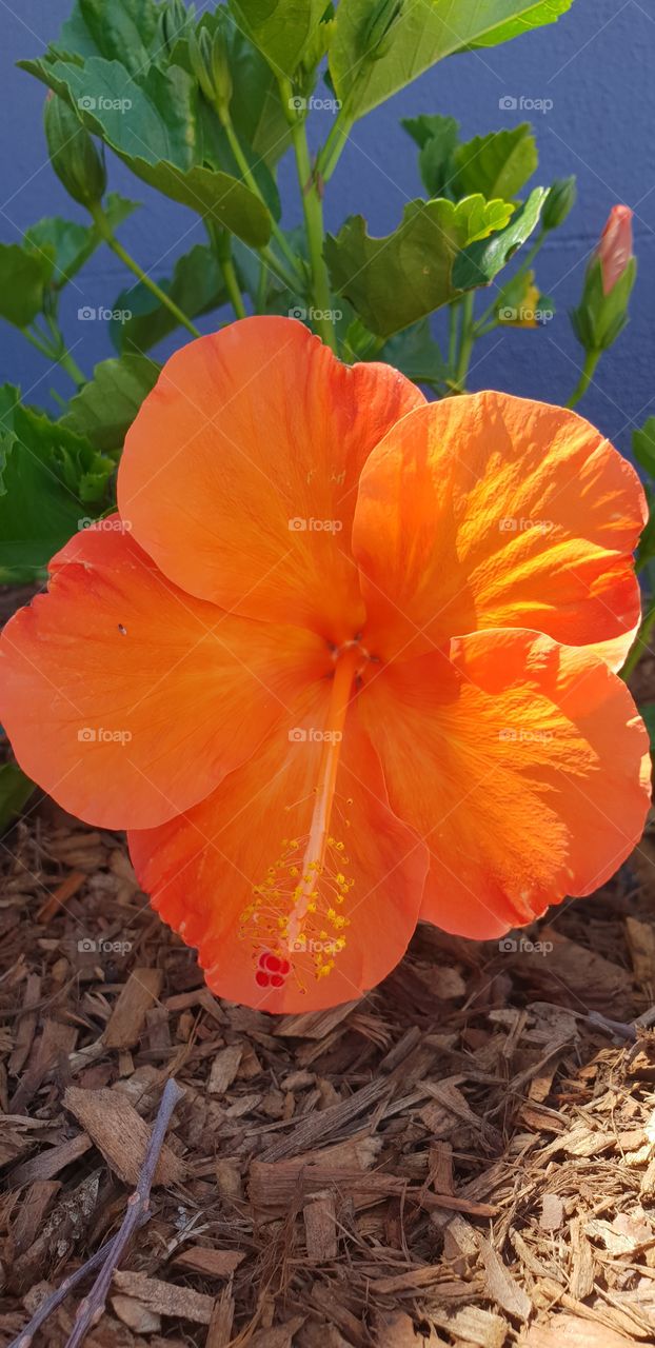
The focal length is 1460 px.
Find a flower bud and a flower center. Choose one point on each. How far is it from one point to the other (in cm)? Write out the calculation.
Flower bud: at (607, 284), depth ≈ 41.6 cm
Flower center: at (309, 866), depth ≈ 33.4 cm
Offset across the image ≈ 17.6 cm
Depth offset = 41.6 − 33.4 = 8.2 cm
Straight-line distance = √(offset across the image² + depth offset²) = √(17.6² + 8.2²) = 19.4 cm
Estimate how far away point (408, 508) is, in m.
0.33
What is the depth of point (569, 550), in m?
0.33
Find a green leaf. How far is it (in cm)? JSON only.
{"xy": [157, 136], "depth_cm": 38.3}
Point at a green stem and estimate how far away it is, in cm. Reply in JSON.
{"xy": [311, 219], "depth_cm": 38.9}
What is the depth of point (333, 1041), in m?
0.38
